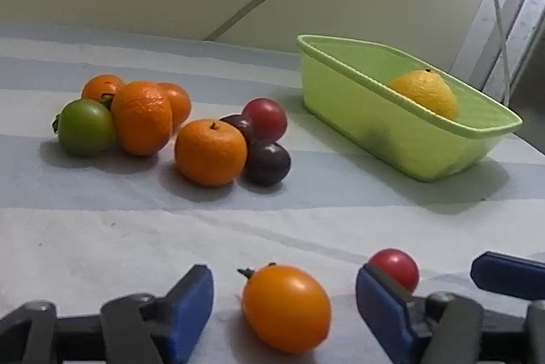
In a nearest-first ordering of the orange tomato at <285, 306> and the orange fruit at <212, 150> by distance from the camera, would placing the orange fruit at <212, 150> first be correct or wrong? wrong
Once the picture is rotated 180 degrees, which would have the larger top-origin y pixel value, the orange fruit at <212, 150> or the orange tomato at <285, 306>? the orange fruit
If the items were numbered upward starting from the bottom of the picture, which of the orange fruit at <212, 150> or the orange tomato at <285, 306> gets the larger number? the orange fruit
